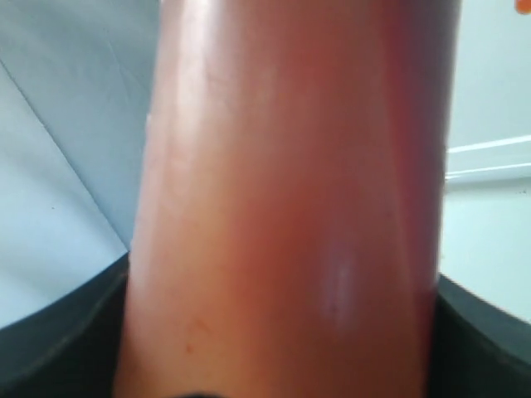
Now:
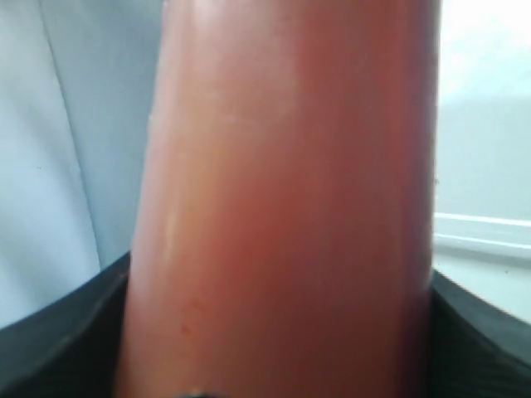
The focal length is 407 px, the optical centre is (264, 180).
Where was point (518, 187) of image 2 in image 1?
[509, 97]
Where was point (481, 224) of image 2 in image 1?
[481, 148]
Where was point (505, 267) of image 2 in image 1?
[520, 186]
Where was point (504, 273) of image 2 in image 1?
[520, 192]
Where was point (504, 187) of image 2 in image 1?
[494, 102]
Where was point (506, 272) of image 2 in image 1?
[522, 191]
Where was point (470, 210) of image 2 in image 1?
[466, 136]
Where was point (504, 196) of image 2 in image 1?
[497, 110]
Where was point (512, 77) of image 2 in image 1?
out of view
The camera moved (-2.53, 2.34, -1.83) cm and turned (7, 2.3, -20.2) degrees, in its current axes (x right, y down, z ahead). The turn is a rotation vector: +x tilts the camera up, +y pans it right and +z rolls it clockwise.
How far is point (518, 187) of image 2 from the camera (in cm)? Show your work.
Same point in image 1: (509, 97)
Lens distortion: small
Corrected for the turn = (509, 97) rotated by (-7, -2.3, 20.2) degrees = (491, 232)
Shift in y = 232 - 187 = 45 px
Pixels from centre = 232 - 180 = 52 px
Depth = (focal length * move down - pixels from centre * move ahead) / shift = (407 * 2.34 - 52 * (-1.83)) / 45 = (952.38 - (-95.16)) / 45 = 1047.54 / 45 = 23.3 cm
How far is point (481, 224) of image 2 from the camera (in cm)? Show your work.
Same point in image 1: (481, 148)
Lens distortion: small
Corrected for the turn = (481, 148) rotated by (-7, -2.3, 20.2) degrees = (452, 270)
Shift in y = 270 - 224 = 46 px
Pixels from centre = 270 - 180 = 90 px
Depth = (focal length * move down - pixels from centre * move ahead) / shift = (407 * 2.34 - 90 * (-1.83)) / 46 = (952.38 - (-164.7)) / 46 = 1117.08 / 46 = 24.3 cm
